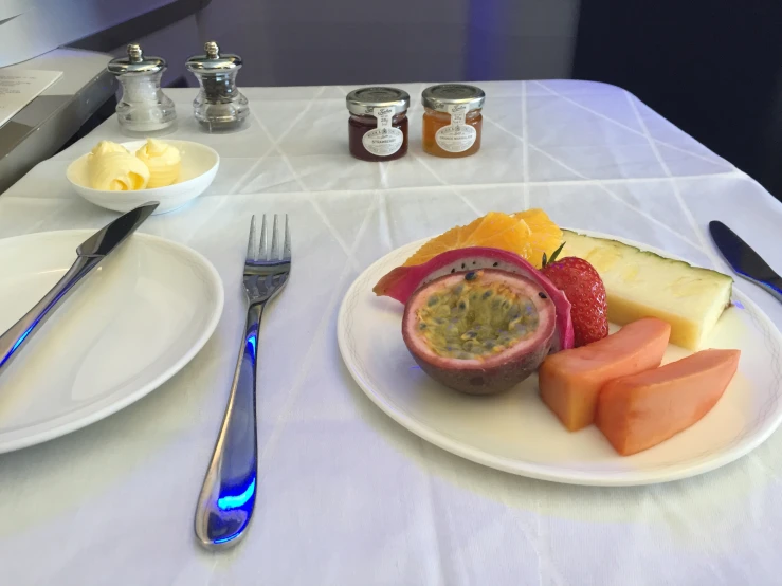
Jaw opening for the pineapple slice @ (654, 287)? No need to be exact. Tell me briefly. Side to side, the width of the pineapple slice @ (654, 287) is about 3 cm.
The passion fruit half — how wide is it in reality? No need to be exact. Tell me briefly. The true width of the passion fruit half is 6 cm.
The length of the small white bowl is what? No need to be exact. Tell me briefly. From one end to the other, the small white bowl is roughly 8 cm.
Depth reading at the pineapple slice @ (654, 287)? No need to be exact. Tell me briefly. From the viewpoint of this photo, the pineapple slice @ (654, 287) is 42 cm away.
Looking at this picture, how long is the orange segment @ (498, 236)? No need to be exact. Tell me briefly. Tip to tip, the orange segment @ (498, 236) measures about 7 cm.
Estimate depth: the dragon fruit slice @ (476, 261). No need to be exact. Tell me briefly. From where the picture was taken, the dragon fruit slice @ (476, 261) is about 40 cm away.
